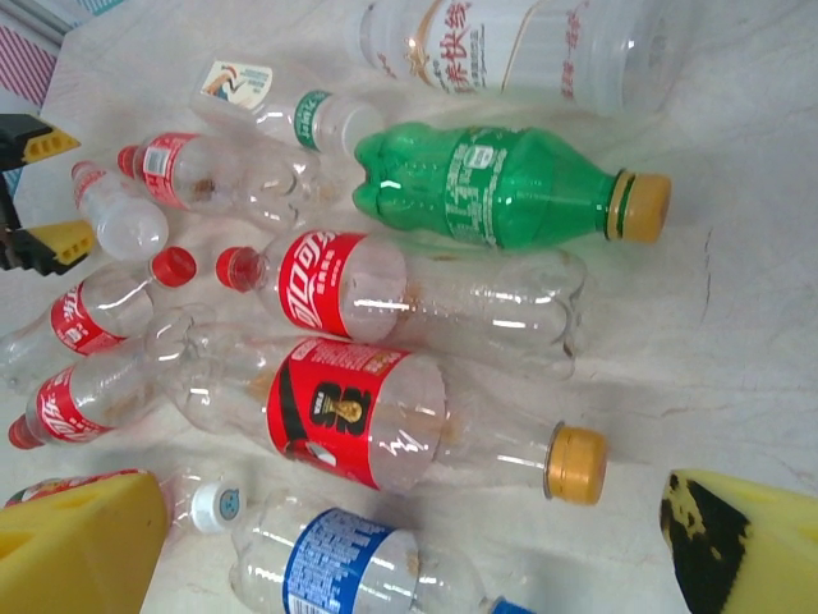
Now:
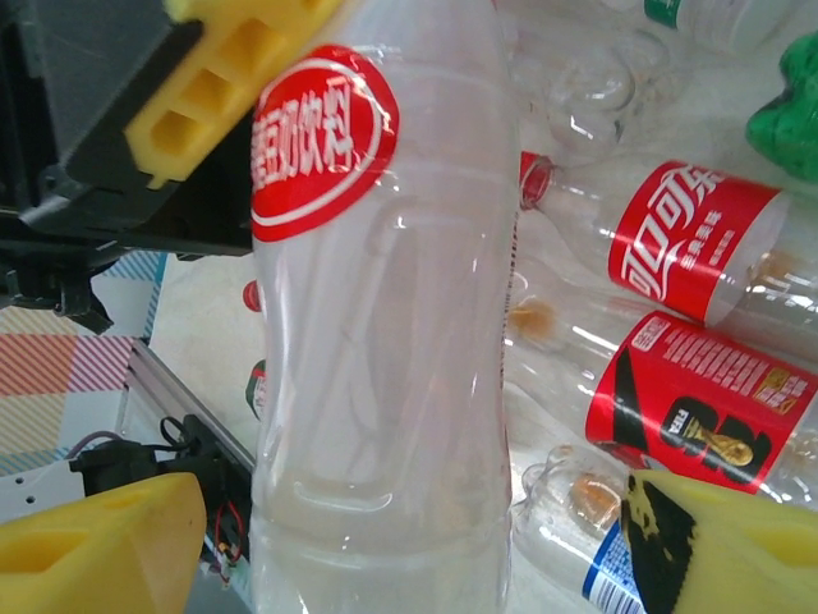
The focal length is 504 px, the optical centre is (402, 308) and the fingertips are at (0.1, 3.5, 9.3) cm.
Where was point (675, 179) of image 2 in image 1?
[312, 237]
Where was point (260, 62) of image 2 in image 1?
out of view
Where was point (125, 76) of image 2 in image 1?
out of view
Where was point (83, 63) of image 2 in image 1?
out of view
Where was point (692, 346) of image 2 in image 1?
[331, 349]
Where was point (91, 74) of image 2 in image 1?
out of view
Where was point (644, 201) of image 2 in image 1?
[292, 254]
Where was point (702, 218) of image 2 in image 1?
[324, 256]
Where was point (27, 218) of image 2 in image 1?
out of view
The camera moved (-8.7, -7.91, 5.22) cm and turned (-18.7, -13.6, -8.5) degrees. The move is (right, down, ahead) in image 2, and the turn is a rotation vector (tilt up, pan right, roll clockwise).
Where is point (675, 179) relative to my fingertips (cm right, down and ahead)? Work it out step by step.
In image 1: (312, 237)
Lens distortion: small
Without the rotation = (312, 237) rotated by (18.7, 13.6, 8.5) degrees = (456, 51)
Parallax in x = 456 − 675 = -219 px
Pixels from centre = 456 − 402 = 54 px
Depth = (focal length × move right − pixels from centre × move ahead) ÷ parallax = (504 × (-8.7) − 54 × 5.22) ÷ (-219) = (-4384.8 − 281.88) ÷ (-219) = -4666.68 ÷ (-219) = 21.3 cm
Right of the camera = (x − centre x) × depth ÷ focal length = (675 − 402) × 21.3 ÷ 504 = 11.5 cm
Down from the camera = (y − centre y) × depth ÷ focal length = (179 − 308) × 21.3 ÷ 504 = -5.5 cm
From the fingertips = (right, down, depth) − fingertips = (11.5, -5.5, 21.3) − (0.1, 3.5, 9.3) = (11.4, -9.0, 12.0) cm
If I closed now, would that point be between the fingertips? no
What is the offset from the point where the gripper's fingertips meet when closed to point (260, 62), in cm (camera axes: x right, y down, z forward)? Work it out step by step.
In image 1: out of view, so can't triangulate
Depth ≈ 9.2 cm
Right of the camera = (x − centre x) × depth ÷ focal length = (260 − 402) × 9.2 ÷ 504 = -2.6 cm
Down from the camera = (y − centre y) × depth ÷ focal length = (62 − 308) × 9.2 ÷ 504 = -4.5 cm
From the fingertips = (right, down, depth) − fingertips = (-2.6, -4.5, 9.2) − (0.1, 3.5, 9.3) = (-2.7, -8.0, -0.1) cm
If I closed now, would that point be between the fingertips? no
